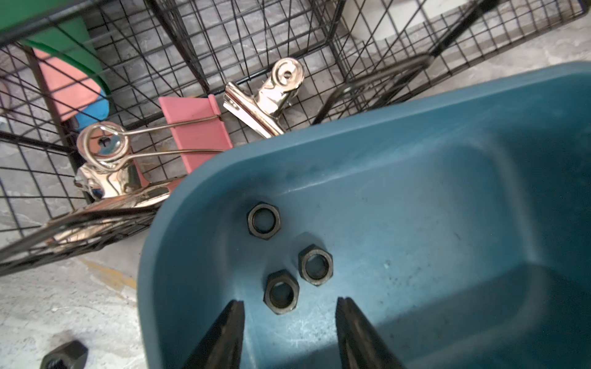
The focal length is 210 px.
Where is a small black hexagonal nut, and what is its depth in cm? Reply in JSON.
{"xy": [263, 235], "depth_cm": 12.7}
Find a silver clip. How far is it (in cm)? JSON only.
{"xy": [257, 109], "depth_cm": 13.0}
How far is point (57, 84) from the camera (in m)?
0.122
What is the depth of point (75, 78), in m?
0.120
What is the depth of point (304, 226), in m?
0.137
